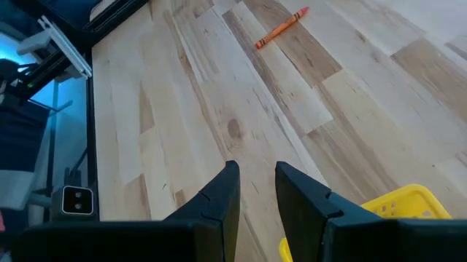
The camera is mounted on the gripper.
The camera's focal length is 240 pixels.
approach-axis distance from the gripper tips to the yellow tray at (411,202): 0.043 meters.
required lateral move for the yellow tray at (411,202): Right.
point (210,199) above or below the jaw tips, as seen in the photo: Below.
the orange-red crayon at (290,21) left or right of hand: Right.
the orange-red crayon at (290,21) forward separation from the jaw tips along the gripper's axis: 0.280 meters.
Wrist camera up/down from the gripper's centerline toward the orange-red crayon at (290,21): Up.
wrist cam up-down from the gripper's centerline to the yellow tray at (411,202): 0.051 meters down.
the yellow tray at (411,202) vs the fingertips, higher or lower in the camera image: Lower.
